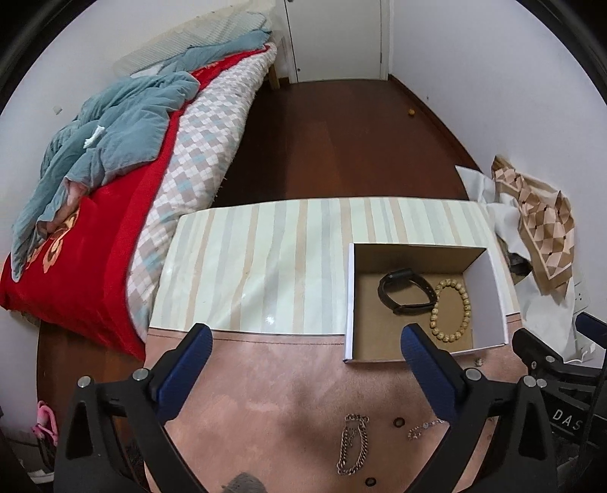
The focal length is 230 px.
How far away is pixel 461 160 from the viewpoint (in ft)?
3.365

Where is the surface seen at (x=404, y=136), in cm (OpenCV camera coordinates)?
(59.2, -72.1, 116.2)

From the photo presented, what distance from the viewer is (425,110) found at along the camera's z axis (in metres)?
1.254

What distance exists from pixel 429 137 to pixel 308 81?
129.2cm

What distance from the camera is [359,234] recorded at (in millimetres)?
330

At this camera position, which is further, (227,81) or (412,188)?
(412,188)

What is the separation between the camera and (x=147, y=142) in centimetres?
41.5

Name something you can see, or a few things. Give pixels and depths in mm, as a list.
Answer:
- bed [114, 212]: 345 mm

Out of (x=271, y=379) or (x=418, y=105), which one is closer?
(x=271, y=379)

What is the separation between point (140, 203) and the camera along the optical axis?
1.162 feet

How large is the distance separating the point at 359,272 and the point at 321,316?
0.075 metres

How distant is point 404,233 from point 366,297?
12.0 centimetres

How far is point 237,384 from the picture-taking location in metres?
0.245

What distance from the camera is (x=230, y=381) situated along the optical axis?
24.7cm

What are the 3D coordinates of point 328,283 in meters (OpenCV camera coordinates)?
(0.030, 0.034, 0.299)

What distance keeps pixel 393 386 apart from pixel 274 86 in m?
2.239

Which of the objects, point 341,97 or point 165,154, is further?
point 341,97

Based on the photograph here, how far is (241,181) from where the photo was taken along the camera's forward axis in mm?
1080
